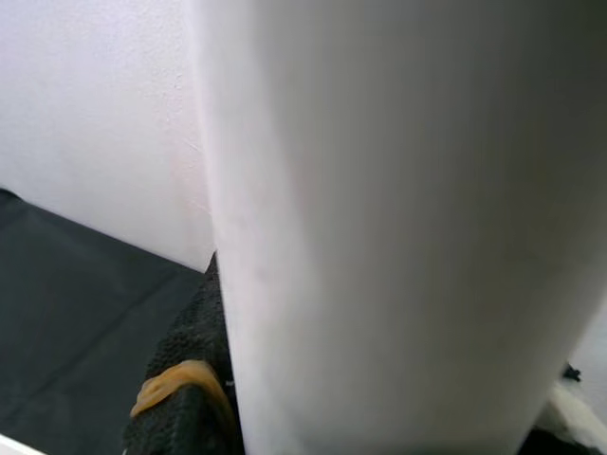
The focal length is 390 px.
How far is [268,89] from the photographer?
6.3 cm

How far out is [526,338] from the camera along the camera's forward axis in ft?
0.21

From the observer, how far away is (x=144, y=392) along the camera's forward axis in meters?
0.06

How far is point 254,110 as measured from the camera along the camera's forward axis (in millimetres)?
65

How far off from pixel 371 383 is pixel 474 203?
0.03 m

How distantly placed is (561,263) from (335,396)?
42mm

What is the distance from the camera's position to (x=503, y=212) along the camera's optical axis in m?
0.06

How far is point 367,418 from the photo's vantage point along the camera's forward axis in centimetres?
6.4

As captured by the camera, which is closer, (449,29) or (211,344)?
(449,29)

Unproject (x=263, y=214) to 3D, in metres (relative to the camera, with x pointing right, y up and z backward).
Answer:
(-0.007, 0.001, -0.064)

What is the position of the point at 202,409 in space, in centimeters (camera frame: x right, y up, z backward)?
(-1.7, -3.1, -6.2)

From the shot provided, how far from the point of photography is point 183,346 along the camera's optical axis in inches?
2.75

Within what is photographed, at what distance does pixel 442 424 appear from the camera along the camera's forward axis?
0.06 metres

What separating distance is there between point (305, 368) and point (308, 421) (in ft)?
0.03

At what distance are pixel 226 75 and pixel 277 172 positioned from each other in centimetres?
2.2

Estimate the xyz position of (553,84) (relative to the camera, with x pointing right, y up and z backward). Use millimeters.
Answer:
(33, 18, -52)

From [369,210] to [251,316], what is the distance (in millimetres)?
28

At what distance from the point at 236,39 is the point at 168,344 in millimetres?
56

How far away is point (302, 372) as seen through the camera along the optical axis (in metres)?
0.06
